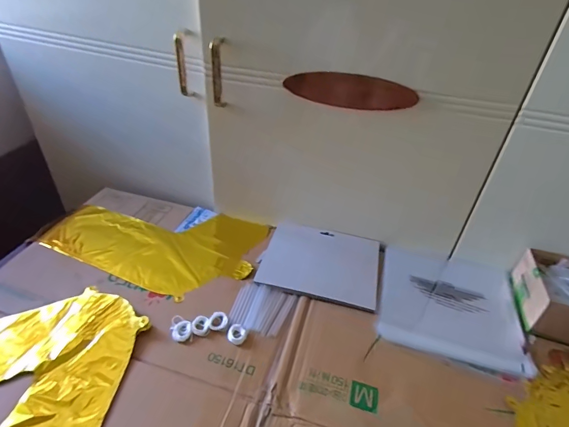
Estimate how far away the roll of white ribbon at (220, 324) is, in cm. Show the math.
Edge pixels: (209, 321), (228, 321)
Real span ≈ 2.7 cm
Span in the image = 228 − 209 = 19 px
Focal length ≈ 360 px
Distance = focal length × real span / span in the image = 360 × 2.7 / 19 = 51.2 cm
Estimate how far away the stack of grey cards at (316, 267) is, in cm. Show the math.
Edge pixels: (264, 251), (378, 280)
Real span ≈ 20.0 cm
Span in the image = √((378 − 264)² + (280 − 251)²) = 118 px
Distance = focal length × real span / span in the image = 360 × 20.0 / 118 = 61.0 cm
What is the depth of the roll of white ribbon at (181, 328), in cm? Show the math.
Edge pixels: (178, 315), (178, 342)
Real span ≈ 3.8 cm
Span in the image = 342 − 315 = 27 px
Distance = focal length × real span / span in the image = 360 × 3.8 / 27 = 50.7 cm
